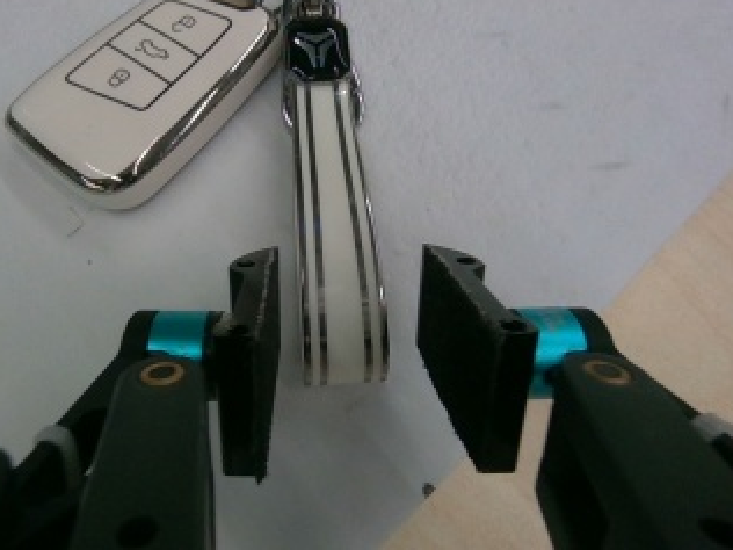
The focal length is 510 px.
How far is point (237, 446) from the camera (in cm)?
7.2
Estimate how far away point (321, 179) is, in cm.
10.0
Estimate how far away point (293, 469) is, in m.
0.113
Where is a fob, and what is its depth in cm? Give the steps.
Position in the image: (131, 103)
Edge pixels: (100, 31), (207, 138)
Size in the image = √((207 − 100)² + (138 − 31)²) = 151 px
Real size ≈ 3.8 cm
Distance from the camera = focal length × real size ÷ size in the image = 510 × 3.8 ÷ 151 = 12.8 cm
